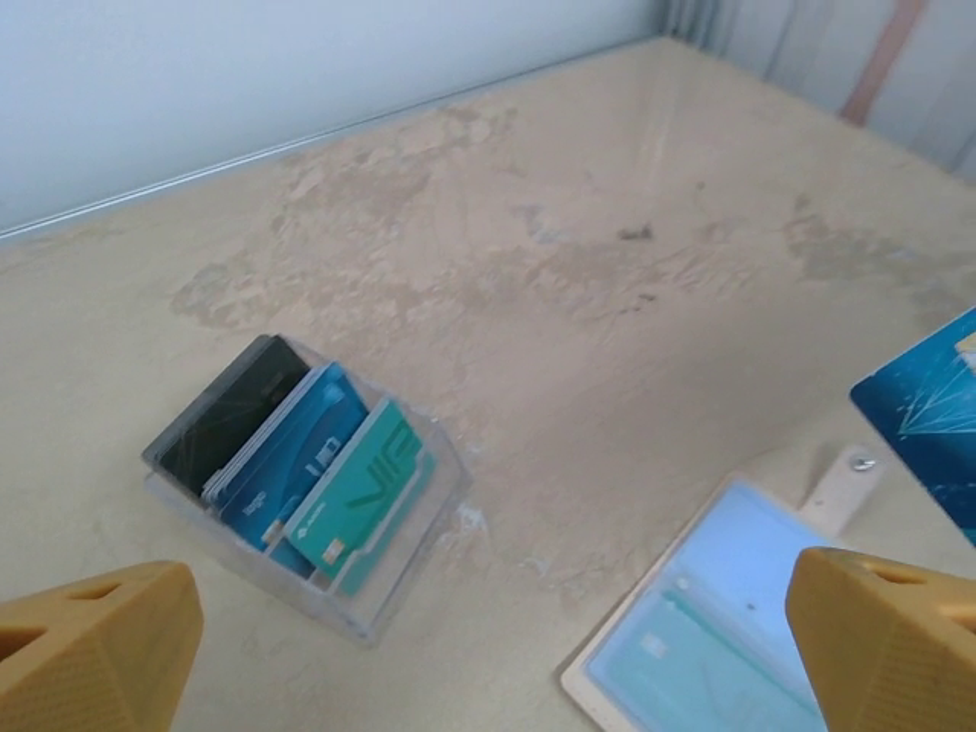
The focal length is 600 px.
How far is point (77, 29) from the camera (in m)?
0.490
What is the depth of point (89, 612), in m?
0.074
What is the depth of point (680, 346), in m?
0.411
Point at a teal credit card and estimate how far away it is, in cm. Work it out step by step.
Position in the image: (351, 517)
Endpoints: (315, 565), (416, 433)
Apparent span = sqrt((416 - 315)^2 + (565 - 433)^2) = 166 px
True span: about 8.5 cm
Depth = focal length * true span / apparent span = 600 * 8.5 / 166 = 30.7 cm
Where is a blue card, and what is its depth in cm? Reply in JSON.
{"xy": [920, 400], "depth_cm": 13.7}
